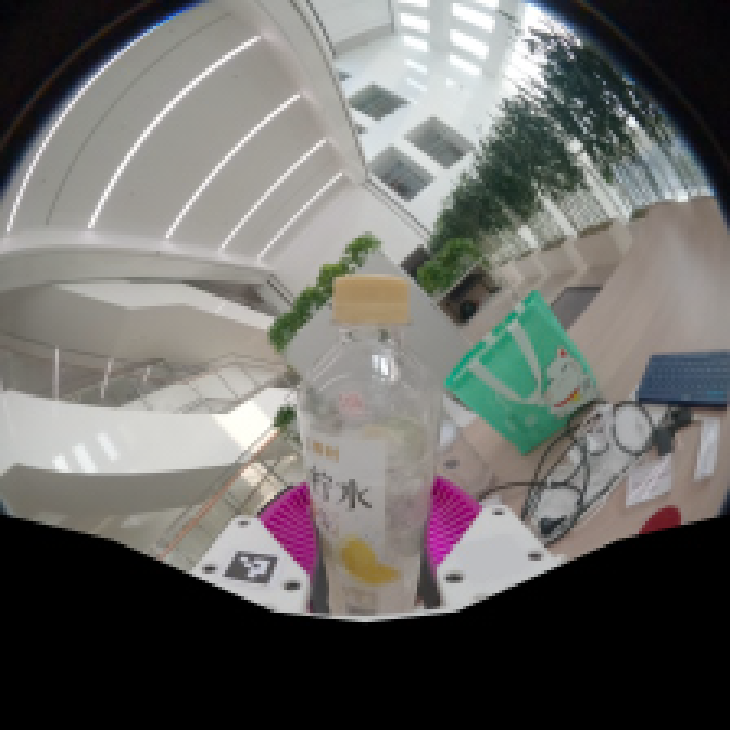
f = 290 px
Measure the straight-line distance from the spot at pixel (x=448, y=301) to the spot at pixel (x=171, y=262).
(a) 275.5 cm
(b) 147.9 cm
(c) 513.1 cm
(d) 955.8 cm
(c)
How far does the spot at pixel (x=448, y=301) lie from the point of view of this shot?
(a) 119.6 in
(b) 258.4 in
(a)
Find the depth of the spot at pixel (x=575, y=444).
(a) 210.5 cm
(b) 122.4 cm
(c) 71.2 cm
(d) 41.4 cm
(d)
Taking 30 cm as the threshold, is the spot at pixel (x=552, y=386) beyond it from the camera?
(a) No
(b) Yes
(b)
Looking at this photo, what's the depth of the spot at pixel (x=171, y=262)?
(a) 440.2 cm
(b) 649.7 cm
(a)
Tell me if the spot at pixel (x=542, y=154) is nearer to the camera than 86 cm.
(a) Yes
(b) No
(b)
